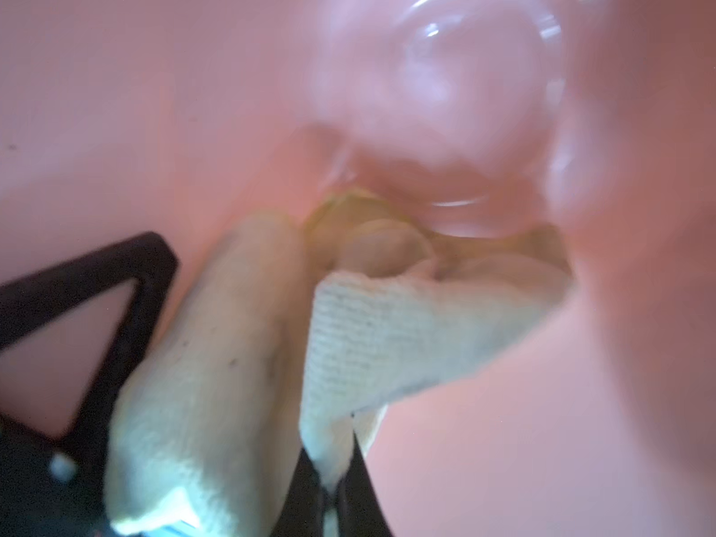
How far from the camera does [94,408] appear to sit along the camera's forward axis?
0.268ft

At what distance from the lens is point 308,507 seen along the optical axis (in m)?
0.061

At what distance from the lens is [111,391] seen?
0.084 meters

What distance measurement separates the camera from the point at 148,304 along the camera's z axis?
0.311ft

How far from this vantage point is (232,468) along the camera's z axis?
8.0cm

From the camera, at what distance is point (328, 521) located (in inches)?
2.51

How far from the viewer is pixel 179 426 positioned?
7.6 centimetres

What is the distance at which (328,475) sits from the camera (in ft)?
0.225

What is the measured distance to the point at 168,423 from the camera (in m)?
0.075

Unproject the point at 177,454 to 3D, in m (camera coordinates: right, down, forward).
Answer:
(-0.047, 0.044, 0.074)
